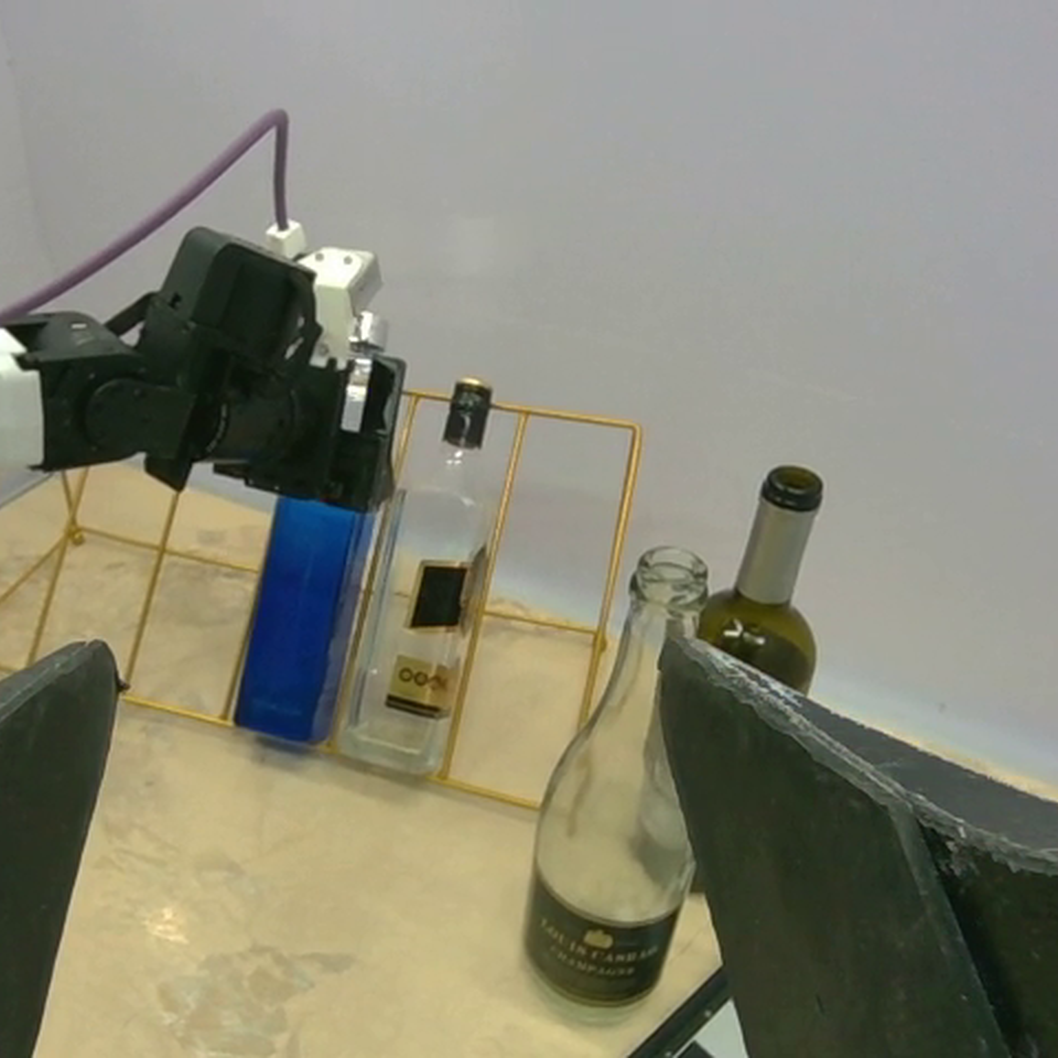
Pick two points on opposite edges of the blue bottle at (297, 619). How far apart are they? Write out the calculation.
Real span ≈ 7.0 cm
Endpoints: (255, 611), (350, 630)
Apparent span = √((350 - 255)² + (630 - 611)²) = 97 px
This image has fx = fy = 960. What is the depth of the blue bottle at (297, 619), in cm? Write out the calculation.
Distance = focal length · real span / apparent span = 960 · 7.0 / 97 = 69.3 cm
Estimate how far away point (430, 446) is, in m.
0.81
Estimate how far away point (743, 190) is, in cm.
63.7
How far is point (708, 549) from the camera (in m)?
0.78
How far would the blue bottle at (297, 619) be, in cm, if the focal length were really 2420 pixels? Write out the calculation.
Distance = focal length · real span / apparent span = 2420 · 7.0 / 97 = 174.6 cm
